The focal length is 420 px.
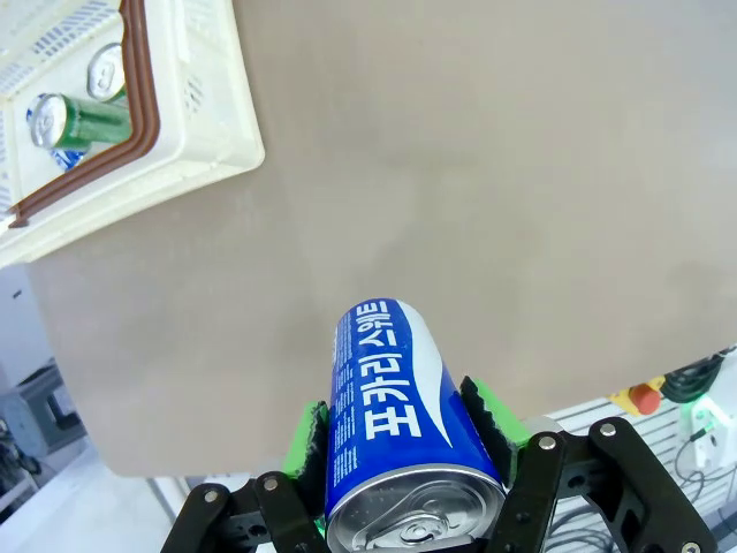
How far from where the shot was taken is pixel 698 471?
1.805 ft

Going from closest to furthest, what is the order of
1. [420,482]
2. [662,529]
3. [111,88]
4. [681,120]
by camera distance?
1. [662,529]
2. [420,482]
3. [111,88]
4. [681,120]

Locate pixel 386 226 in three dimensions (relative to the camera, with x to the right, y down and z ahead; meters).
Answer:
(0.016, -0.056, 0.402)

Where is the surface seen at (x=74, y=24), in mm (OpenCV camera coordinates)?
(-348, -304, 330)

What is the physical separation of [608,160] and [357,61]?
273mm

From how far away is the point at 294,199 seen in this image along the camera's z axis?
0.404 m

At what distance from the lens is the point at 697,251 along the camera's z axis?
1.236 ft

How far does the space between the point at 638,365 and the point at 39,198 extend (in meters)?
0.589

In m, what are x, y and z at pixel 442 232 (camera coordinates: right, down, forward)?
(0.070, -0.050, 0.399)

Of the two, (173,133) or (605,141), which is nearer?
(173,133)

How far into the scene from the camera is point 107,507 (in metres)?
1.231

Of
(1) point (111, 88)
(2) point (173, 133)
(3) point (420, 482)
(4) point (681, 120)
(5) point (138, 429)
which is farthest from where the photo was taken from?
(5) point (138, 429)

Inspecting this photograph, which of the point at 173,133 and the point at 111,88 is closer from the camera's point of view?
the point at 173,133

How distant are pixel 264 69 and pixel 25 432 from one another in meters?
1.674

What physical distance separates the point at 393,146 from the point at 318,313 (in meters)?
0.183

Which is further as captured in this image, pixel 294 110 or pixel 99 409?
pixel 99 409

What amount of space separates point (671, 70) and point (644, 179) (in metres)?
0.140

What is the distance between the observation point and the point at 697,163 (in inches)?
13.98

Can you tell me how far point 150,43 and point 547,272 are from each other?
15.50 inches

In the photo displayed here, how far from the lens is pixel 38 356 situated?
148.4 centimetres

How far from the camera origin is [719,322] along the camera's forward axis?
15.37 inches

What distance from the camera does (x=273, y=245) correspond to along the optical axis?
41.5 cm

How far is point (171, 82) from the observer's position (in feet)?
0.690
